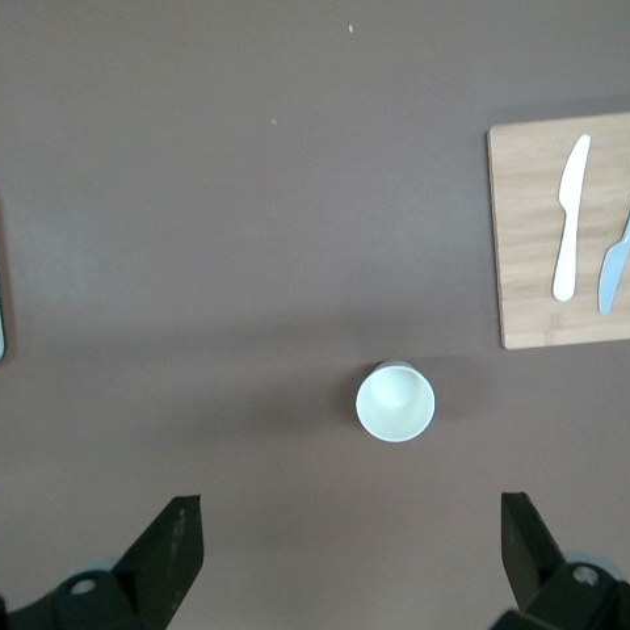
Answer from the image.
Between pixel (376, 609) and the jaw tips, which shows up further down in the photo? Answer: Pixel (376, 609).
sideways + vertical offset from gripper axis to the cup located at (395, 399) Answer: Right by 2.6 cm, down by 7.7 cm.
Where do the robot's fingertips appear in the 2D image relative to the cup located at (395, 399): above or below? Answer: Below.
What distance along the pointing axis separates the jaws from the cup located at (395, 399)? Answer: 39.0 cm.
